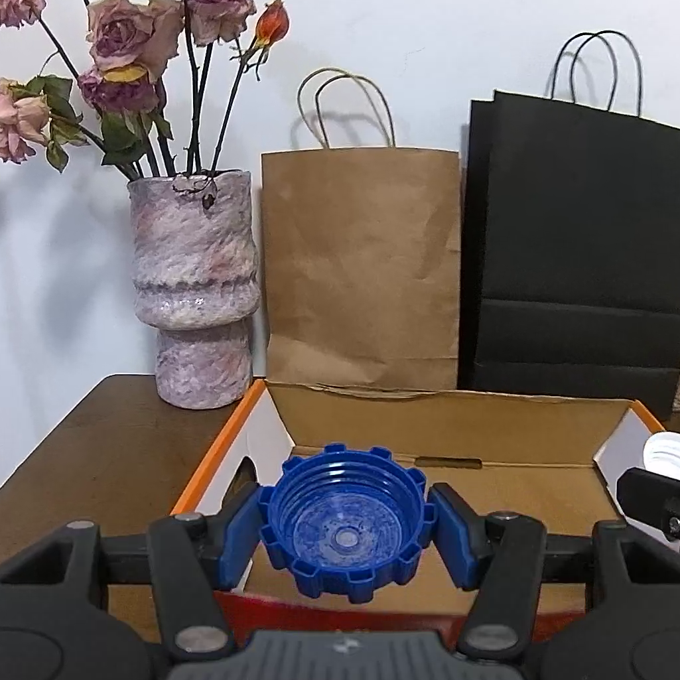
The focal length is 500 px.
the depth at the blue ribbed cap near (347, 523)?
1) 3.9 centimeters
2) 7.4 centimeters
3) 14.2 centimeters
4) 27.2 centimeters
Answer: 3
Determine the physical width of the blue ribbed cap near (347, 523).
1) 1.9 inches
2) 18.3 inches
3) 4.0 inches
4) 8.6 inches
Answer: 1
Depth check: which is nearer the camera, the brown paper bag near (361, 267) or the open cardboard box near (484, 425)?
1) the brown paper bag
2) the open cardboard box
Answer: 2
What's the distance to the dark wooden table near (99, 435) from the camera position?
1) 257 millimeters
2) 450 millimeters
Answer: 2
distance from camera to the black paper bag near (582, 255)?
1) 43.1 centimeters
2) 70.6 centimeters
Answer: 1
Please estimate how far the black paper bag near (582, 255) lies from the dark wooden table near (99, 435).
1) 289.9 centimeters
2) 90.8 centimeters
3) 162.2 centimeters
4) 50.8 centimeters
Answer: 4
